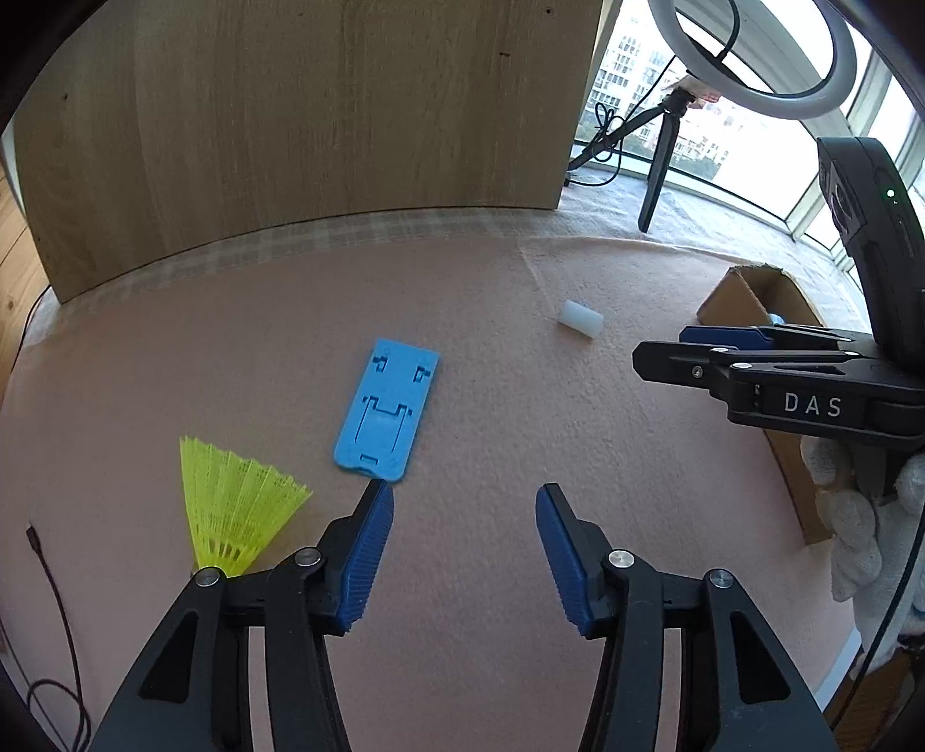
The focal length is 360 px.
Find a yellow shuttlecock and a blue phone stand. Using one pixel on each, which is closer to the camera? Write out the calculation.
Yellow shuttlecock: at (232, 515), depth ≈ 11.3 cm
Blue phone stand: at (385, 417), depth ≈ 18.0 cm
Compare the depths: 11.3 < 18.0
Closer: yellow shuttlecock
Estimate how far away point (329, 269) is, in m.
0.234
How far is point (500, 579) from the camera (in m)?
0.155
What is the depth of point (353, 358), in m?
0.201
